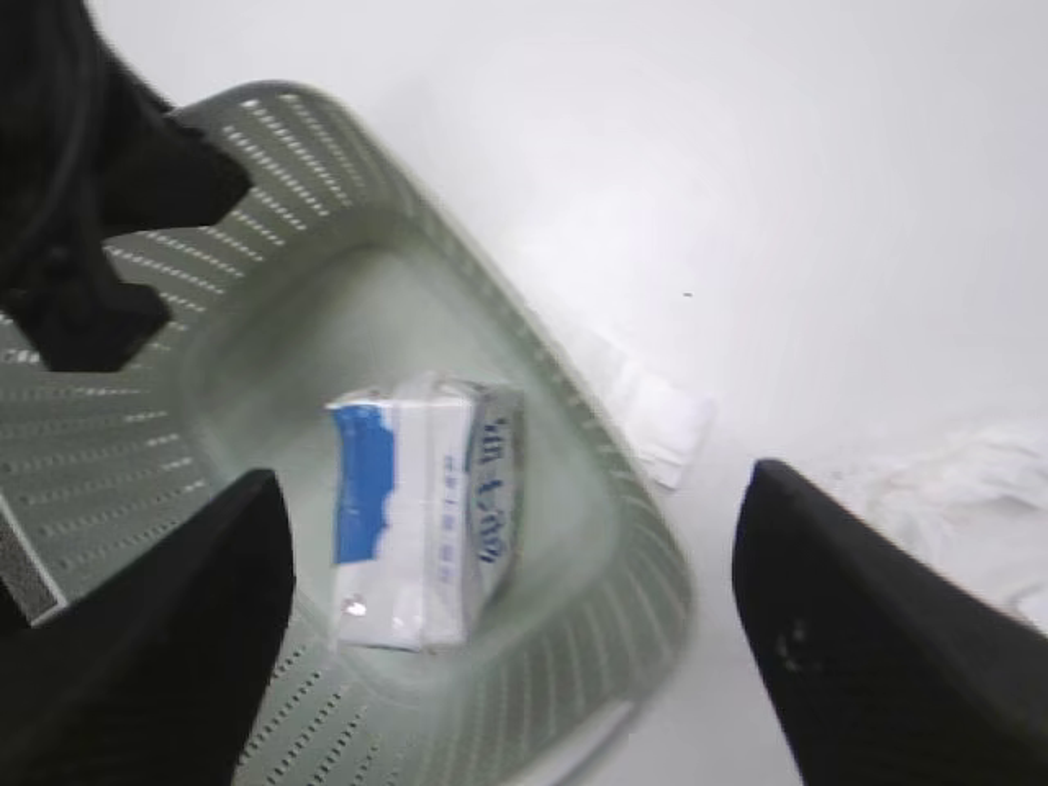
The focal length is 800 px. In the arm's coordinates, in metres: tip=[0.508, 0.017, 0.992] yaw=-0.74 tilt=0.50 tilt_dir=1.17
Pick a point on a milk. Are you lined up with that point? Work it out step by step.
Milk: pixel (424, 516)
Spot straight below the gripper: (603, 443)
Gap right in the image ≈ -0.050 m
Gap up in the image ≈ -0.018 m
Image right, in the arm's axes = (cos(yaw), sin(yaw)) = (cos(-0.74), sin(-0.74)) = (0.738, -0.674)
Image up, in the arm's axes = (-sin(yaw), cos(yaw)) = (0.674, 0.738)
Move = gap right * image right + gap up * image up = -0.050 * (0.738, -0.674) + (-0.018) * (0.674, 0.738) = (-0.049, 0.020) m
Target = tip + move = (0.508, 0.017) + (-0.049, 0.020) = (0.459, 0.037) m
Length of the move = sqrt((-0.049)^2 + 0.020^2) = 0.053 m
Lined up (within 0.02 m)? 0.053 >= 0.02, so no
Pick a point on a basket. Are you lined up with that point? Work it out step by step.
Basket: pixel (539, 418)
Spot straight below the gripper: (603, 443)
Gap right in the image ≈ -0.027 m
Gap up in the image ≈ 0.010 m
Image right, in the arm's axes = (cos(yaw), sin(yaw)) = (cos(-0.74), sin(-0.74)) = (0.738, -0.674)
Image up, in the arm's axes = (-sin(yaw), cos(yaw)) = (0.674, 0.738)
Move = gap right * image right + gap up * image up = -0.027 * (0.738, -0.674) + 0.010 * (0.674, 0.738) = (-0.013, 0.026) m
Target = tip + move = (0.508, 0.017) + (-0.013, 0.026) = (0.495, 0.043) m
Length of the move = sqrt((-0.013)^2 + 0.026^2) = 0.029 m
Lined up (within 0.02 m)? 0.029 >= 0.02, so no
